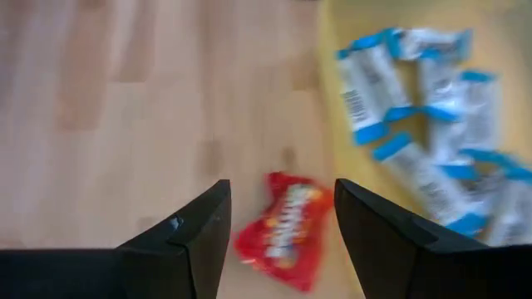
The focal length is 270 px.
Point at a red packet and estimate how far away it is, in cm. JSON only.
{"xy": [283, 230], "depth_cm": 20.4}
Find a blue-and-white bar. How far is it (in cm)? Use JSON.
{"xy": [373, 82], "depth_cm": 24.5}
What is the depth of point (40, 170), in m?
0.226
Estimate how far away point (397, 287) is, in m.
0.067
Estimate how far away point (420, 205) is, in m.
0.229
